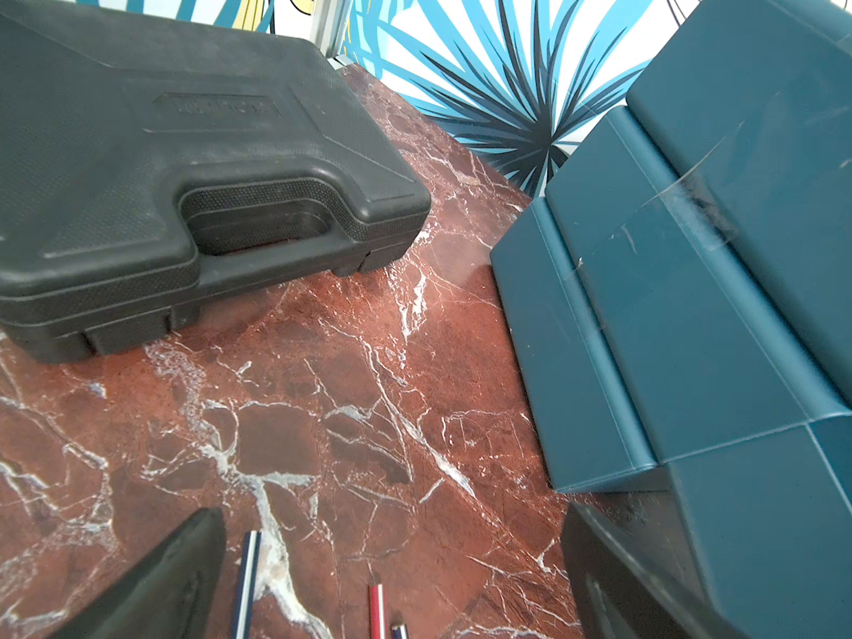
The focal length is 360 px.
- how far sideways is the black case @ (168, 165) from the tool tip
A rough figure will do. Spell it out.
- left eleven centimetres
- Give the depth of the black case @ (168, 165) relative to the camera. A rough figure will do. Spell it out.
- seventeen centimetres
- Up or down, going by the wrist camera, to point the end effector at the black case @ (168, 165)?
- up
